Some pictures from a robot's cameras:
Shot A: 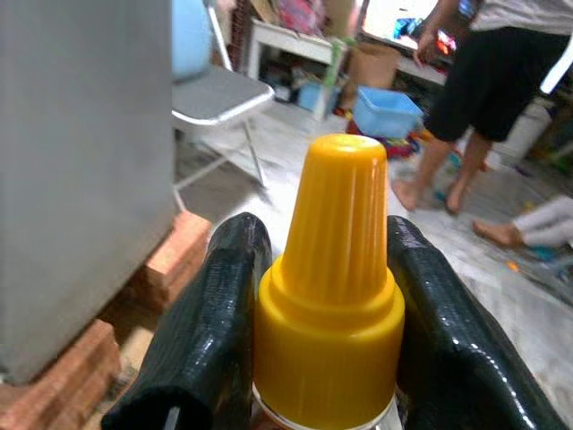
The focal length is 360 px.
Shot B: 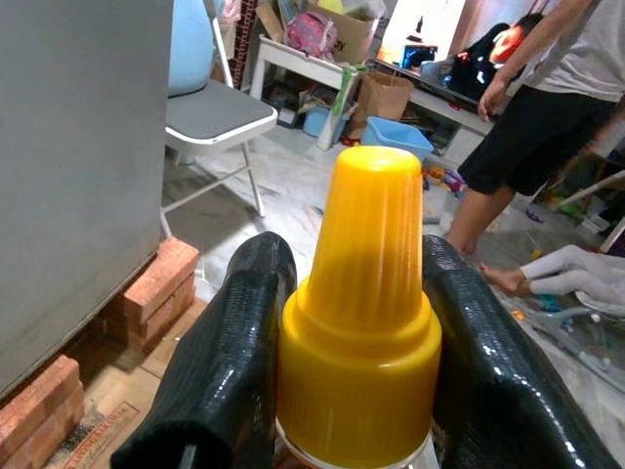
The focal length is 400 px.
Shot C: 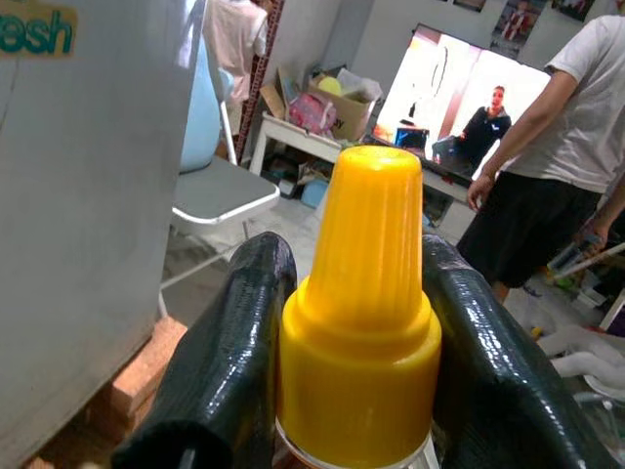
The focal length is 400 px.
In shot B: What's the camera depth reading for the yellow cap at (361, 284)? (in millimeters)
62 millimeters
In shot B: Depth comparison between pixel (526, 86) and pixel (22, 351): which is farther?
Pixel (526, 86)
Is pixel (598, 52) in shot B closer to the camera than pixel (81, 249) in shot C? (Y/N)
N
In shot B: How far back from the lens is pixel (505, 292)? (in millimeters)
1444 millimeters
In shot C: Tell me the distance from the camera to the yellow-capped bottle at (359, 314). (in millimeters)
61 millimeters
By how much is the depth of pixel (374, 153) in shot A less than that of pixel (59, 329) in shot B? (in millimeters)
560 millimeters
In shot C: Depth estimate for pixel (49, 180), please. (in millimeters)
404 millimeters
